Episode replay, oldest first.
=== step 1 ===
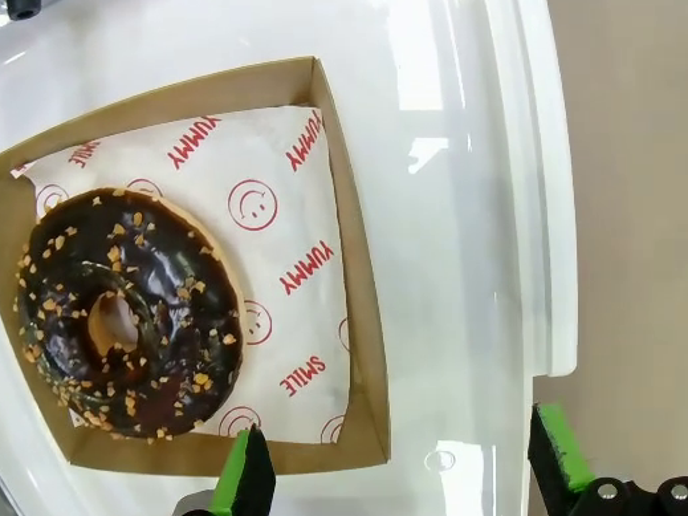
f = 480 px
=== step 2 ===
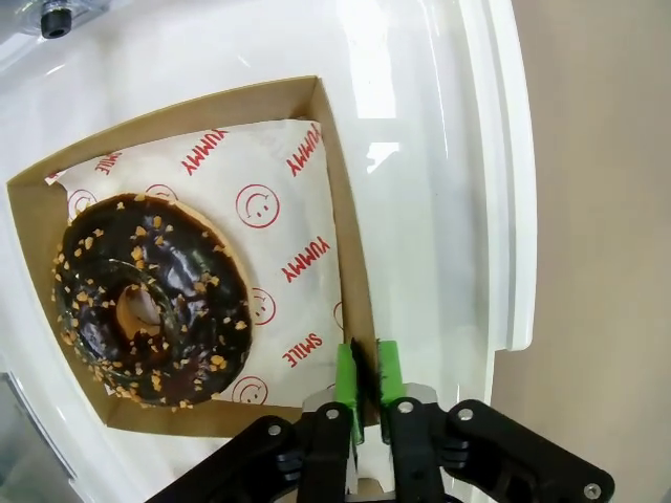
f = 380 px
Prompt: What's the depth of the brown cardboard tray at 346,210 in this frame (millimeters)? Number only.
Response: 136

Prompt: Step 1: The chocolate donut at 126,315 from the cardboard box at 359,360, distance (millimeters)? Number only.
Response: 87

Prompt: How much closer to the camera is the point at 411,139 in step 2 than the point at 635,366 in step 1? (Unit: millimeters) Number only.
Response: 36

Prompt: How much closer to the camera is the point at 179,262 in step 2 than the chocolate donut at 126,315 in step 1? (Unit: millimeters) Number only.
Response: 31

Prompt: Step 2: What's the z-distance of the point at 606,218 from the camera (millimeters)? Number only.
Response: 149

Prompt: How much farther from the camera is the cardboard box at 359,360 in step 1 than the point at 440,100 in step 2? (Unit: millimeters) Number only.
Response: 42

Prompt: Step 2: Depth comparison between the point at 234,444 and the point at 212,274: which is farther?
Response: point at 212,274

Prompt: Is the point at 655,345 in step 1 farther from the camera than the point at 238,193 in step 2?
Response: yes

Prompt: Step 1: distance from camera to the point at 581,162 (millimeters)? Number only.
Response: 157

